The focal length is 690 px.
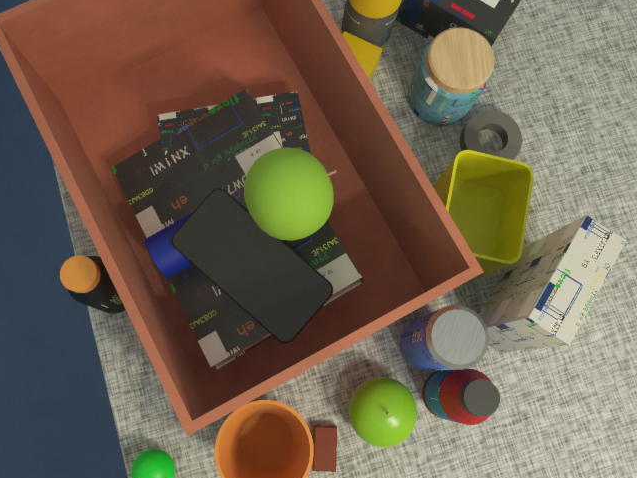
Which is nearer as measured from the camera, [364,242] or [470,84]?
[470,84]

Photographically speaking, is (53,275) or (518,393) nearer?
(518,393)

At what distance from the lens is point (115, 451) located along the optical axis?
139.2 cm

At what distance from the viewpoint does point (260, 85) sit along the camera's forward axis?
74.7 centimetres

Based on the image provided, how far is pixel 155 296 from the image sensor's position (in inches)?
27.00

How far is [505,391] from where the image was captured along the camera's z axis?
701 millimetres

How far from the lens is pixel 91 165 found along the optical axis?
28.14 inches

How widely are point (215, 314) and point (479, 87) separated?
1.092 feet

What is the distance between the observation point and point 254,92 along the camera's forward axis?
2.445 ft

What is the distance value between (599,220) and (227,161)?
40.0 centimetres

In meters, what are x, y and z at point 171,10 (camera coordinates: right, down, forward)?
(-0.147, -0.228, 0.679)

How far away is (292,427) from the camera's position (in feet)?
2.16

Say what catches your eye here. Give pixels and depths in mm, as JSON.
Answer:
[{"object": "block", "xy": [324, 448], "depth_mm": 667}, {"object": "phone", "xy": [252, 266], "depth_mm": 610}, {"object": "jar", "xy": [450, 76], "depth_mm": 656}]

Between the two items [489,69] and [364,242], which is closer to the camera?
[489,69]

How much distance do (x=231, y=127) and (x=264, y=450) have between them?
32.0 cm

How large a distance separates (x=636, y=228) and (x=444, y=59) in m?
0.28

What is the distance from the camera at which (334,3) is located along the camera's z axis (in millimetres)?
775

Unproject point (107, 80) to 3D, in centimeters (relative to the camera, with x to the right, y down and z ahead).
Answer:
(-22.9, -17.2, 73.9)
